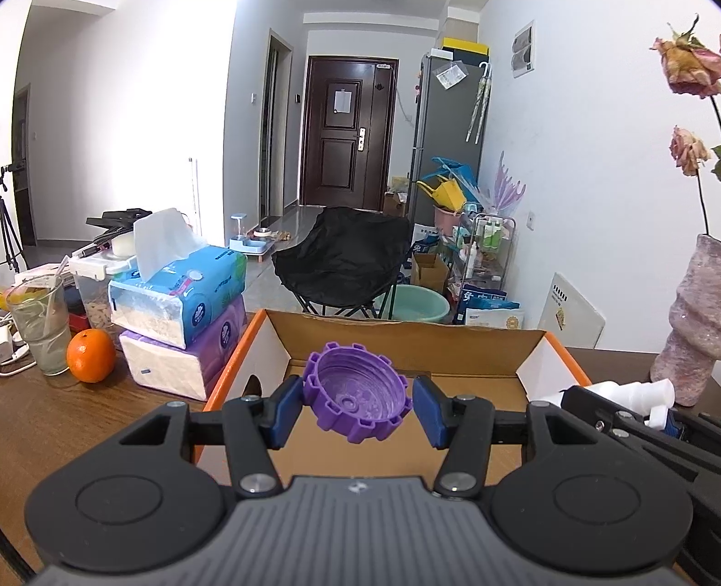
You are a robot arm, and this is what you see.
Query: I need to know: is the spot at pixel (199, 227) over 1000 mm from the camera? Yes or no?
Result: yes
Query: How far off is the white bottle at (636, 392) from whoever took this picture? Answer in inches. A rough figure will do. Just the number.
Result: 5
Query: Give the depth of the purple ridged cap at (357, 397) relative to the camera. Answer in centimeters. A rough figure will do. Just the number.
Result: 16
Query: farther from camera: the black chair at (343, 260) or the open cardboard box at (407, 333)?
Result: black chair
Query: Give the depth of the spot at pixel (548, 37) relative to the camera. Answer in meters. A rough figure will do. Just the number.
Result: 1.20
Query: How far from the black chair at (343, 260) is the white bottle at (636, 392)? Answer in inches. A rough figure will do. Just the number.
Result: 60
